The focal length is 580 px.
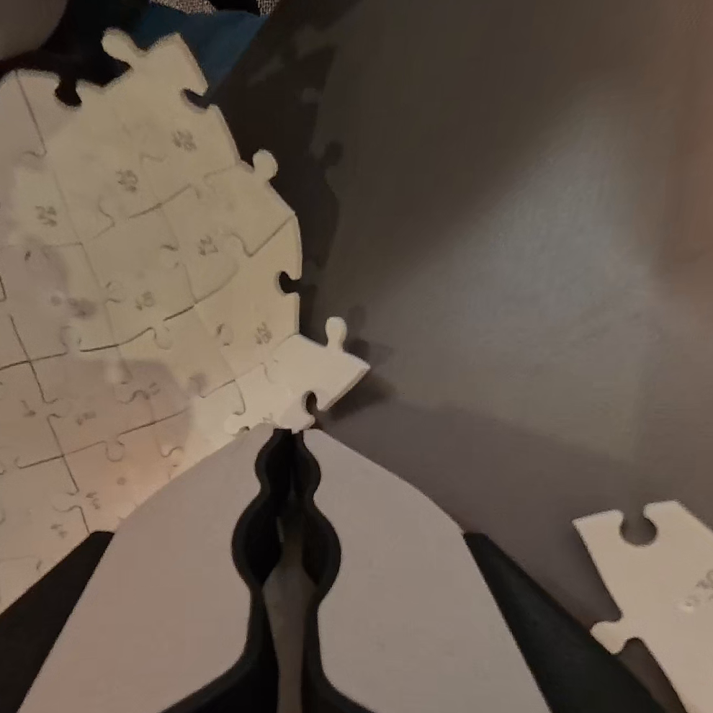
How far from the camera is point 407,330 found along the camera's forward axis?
13.7 cm

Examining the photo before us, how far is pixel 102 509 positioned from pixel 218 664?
0.09m

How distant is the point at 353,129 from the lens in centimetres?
15.5

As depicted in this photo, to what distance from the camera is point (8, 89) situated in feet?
0.42

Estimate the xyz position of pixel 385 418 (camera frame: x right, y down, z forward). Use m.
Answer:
(0.006, 0.016, 0.136)

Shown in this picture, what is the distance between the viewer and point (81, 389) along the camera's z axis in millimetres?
139

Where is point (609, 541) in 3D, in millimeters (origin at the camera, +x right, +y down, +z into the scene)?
(45, 35, 106)

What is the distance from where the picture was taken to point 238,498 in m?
0.10

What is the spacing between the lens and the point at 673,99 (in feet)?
0.40

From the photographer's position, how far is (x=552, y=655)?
7.1 centimetres

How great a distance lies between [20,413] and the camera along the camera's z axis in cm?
13.1

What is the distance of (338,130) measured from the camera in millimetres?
157

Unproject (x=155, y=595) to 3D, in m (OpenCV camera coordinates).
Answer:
(-0.028, 0.034, 0.074)
